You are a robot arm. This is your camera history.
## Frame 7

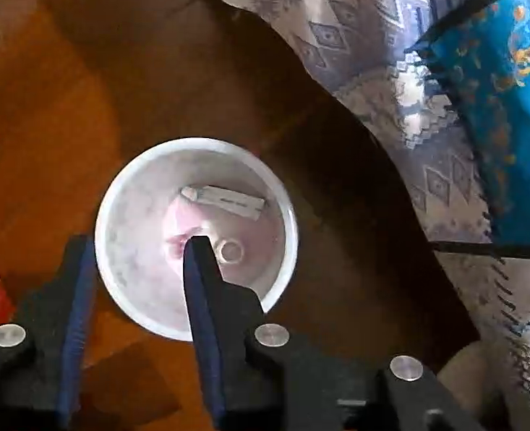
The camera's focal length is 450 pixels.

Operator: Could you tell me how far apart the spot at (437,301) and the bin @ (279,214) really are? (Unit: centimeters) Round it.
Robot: 31 centimeters.
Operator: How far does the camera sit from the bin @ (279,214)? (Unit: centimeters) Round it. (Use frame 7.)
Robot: 39 centimeters.
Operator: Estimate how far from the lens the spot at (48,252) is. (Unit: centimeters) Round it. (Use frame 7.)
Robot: 58 centimeters.
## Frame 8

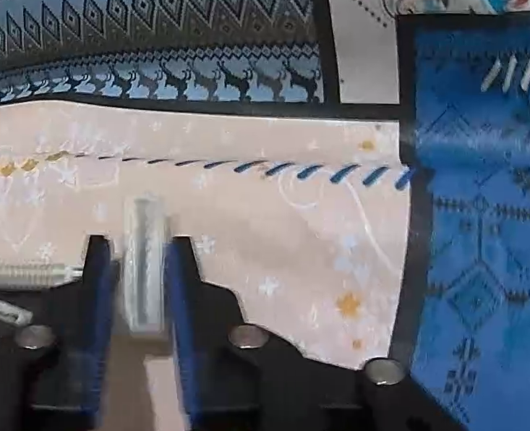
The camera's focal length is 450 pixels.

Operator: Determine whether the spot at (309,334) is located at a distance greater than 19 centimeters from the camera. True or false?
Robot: False.
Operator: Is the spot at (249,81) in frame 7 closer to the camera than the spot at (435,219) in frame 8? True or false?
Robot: False.
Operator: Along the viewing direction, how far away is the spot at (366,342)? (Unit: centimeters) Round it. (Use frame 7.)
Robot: 57 centimeters.
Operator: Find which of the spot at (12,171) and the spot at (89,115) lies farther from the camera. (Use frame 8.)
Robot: The spot at (89,115).
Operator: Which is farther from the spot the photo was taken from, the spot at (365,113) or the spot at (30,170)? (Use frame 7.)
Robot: The spot at (30,170).
